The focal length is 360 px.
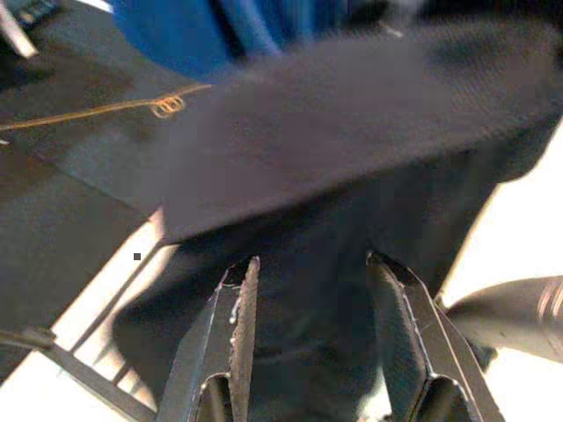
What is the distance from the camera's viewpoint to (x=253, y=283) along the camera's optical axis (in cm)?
9.5

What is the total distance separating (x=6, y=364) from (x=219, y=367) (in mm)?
948

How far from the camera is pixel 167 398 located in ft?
0.214

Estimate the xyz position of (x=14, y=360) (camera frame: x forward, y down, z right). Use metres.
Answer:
(0.762, 0.323, -0.578)

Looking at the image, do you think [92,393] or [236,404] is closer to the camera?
[236,404]

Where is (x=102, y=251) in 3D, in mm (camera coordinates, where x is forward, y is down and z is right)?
(886, 101, -454)

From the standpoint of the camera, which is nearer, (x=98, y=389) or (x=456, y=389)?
(x=456, y=389)

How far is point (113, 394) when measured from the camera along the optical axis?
643mm

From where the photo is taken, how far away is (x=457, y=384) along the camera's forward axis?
6.5cm

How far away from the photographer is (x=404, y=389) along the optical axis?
0.239 ft

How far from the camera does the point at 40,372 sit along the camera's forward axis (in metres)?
0.755

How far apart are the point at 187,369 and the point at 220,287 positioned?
0.83 inches

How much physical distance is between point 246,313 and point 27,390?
2.979 feet

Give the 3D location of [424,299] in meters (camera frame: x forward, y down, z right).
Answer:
(0.080, 0.020, 0.032)

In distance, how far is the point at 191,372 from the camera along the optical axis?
68mm

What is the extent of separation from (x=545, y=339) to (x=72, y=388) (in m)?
0.844

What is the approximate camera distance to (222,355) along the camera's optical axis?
0.070 meters

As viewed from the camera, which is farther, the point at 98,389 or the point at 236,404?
the point at 98,389

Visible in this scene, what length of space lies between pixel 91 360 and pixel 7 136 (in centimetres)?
71.4

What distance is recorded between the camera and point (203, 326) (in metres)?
0.077
